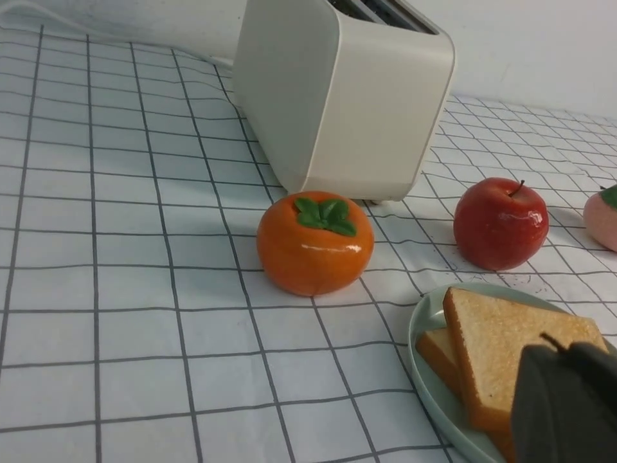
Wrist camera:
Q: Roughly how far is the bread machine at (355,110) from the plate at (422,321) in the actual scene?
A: I get 17.0 centimetres.
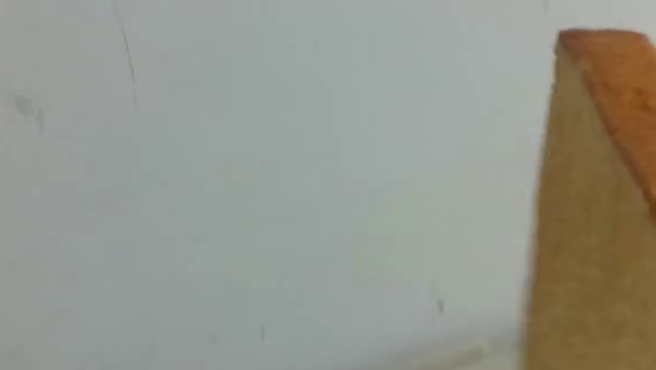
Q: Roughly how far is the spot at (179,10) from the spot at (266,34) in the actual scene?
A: I get 3.4 centimetres.
